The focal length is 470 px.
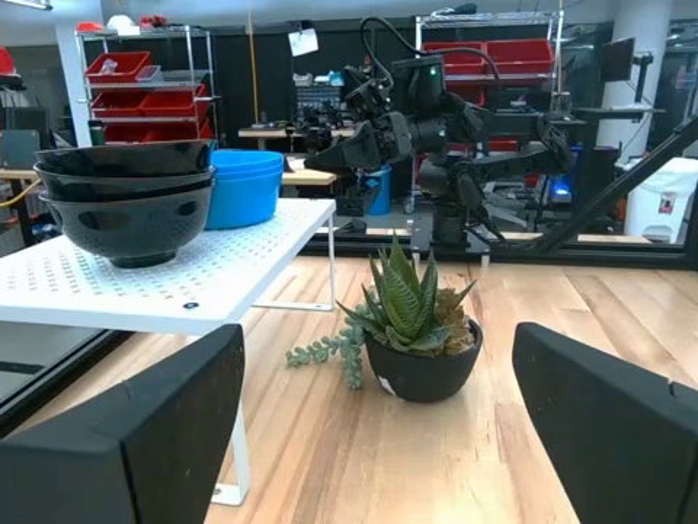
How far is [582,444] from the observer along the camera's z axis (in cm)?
8.3

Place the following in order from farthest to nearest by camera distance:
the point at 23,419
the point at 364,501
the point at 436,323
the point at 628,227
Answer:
the point at 628,227
the point at 23,419
the point at 436,323
the point at 364,501

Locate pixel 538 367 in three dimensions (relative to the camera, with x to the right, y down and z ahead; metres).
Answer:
(0.039, 0.022, 0.096)

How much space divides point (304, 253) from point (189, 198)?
1.667 ft

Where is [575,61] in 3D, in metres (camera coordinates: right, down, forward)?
(1.927, -1.706, 4.035)

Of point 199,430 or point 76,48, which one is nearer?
point 199,430

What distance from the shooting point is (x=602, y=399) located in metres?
0.077

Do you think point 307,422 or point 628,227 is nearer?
point 307,422

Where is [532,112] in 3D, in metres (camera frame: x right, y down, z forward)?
(0.308, -0.250, 0.795)

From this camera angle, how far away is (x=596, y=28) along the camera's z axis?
13.326ft

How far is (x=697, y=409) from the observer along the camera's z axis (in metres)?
0.066

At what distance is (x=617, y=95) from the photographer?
3.883 meters

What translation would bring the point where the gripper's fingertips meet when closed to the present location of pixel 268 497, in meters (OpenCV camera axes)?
(-0.064, 0.140, 0.208)

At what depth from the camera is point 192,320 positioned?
0.853 ft

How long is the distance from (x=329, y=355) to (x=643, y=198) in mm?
3887

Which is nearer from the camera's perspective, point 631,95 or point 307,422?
point 307,422

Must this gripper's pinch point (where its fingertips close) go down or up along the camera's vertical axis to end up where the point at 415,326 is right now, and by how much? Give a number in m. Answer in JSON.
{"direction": "down", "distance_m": 0.031}

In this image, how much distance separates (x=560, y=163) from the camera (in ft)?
2.660

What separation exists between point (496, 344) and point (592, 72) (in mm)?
4325

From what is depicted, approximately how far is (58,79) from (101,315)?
17.853 feet

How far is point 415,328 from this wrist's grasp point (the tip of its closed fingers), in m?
0.269

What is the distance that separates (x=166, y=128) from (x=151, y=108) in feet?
0.685

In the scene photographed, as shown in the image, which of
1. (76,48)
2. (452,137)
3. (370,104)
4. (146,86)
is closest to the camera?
(370,104)

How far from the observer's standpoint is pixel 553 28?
13.214ft

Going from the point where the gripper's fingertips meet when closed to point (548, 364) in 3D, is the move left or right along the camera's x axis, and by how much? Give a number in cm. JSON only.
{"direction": "right", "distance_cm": 3.1}

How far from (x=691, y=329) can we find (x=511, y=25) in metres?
4.245

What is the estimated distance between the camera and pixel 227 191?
431 mm
